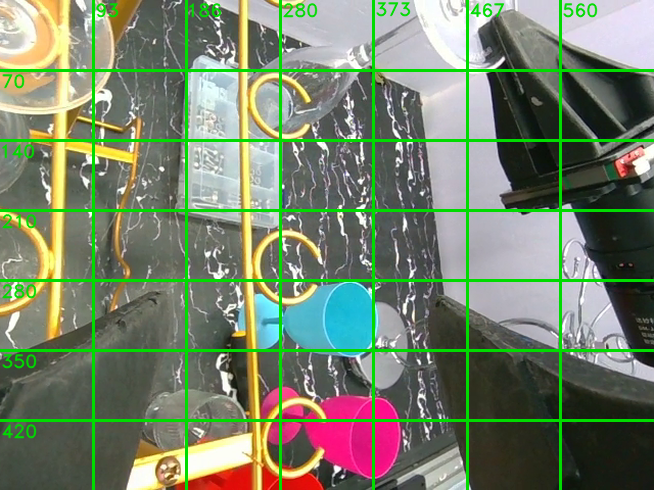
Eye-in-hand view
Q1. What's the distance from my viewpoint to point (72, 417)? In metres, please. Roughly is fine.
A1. Maybe 0.08 meters.

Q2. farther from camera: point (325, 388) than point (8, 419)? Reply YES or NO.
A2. YES

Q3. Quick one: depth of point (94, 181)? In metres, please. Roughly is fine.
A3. That's 0.47 meters.

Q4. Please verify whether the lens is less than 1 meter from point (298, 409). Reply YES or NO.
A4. YES

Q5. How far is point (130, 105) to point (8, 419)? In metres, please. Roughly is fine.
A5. The distance is about 0.52 meters.

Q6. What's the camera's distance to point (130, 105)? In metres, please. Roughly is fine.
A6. About 0.51 meters from the camera.

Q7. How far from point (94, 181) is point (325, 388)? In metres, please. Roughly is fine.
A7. 0.42 meters

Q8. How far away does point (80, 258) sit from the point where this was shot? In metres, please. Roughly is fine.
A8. Depth: 0.45 meters.

